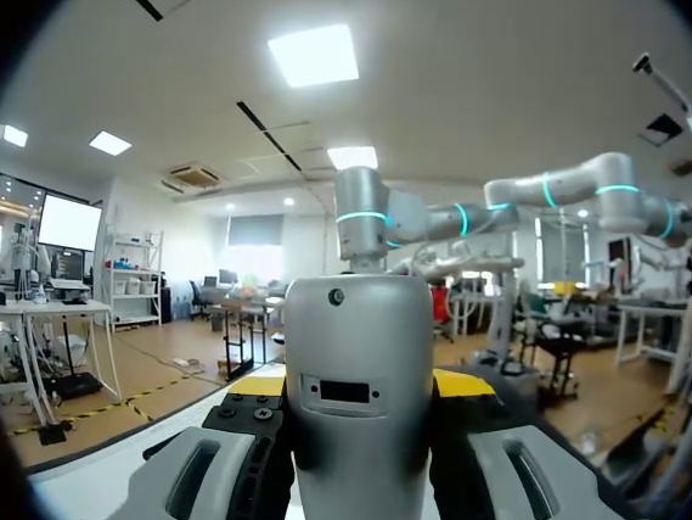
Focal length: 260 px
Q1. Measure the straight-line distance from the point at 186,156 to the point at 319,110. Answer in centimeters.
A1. 209.8

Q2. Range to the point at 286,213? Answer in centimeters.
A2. 548.6

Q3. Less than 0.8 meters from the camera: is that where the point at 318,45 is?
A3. No

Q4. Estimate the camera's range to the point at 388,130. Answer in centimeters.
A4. 258.0

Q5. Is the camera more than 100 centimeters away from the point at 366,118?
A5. Yes

